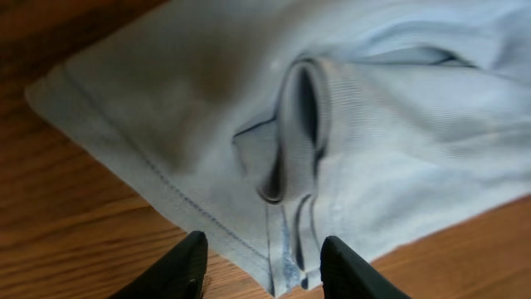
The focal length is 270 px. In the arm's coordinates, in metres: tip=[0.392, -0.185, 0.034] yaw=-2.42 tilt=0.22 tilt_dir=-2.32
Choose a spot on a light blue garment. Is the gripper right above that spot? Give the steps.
Light blue garment: at (301, 120)
Spot straight below the gripper: (247, 187)
Error right in the picture ≈ 0.021 m
Error up in the picture ≈ 0.036 m
Picture right, in the arm's axes = (cos(yaw), sin(yaw)) = (cos(-2.42), sin(-2.42)) = (-0.751, -0.661)
Picture up, in the arm's axes = (-sin(yaw), cos(yaw)) = (0.661, -0.751)
Move = error right · picture right + error up · picture up = 0.021 · (-0.751, -0.661) + 0.036 · (0.661, -0.751) = (0.008, -0.041) m
New position = tip + move = (0.392, -0.185) + (0.008, -0.041) = (0.400, -0.226) m
Distance to move = √(0.008² + (-0.041)²) = 0.042 m
Lined up (within 0.02 m)? 0.042 ≥ 0.02, so no
